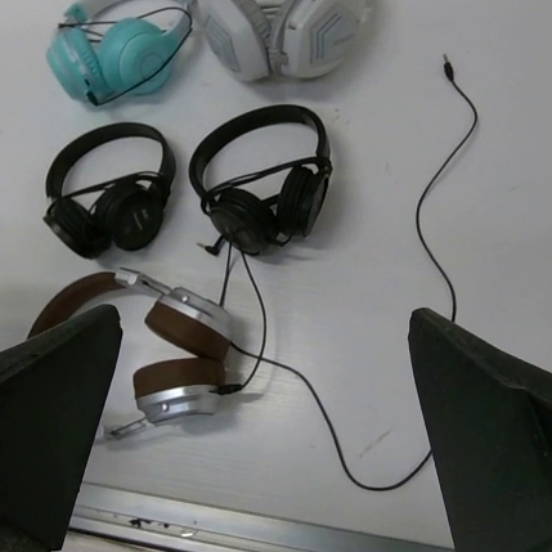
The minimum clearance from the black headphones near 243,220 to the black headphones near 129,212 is 20 mm.
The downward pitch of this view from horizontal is 68 degrees.
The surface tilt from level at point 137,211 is 74 degrees.
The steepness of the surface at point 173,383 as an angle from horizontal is 3 degrees.
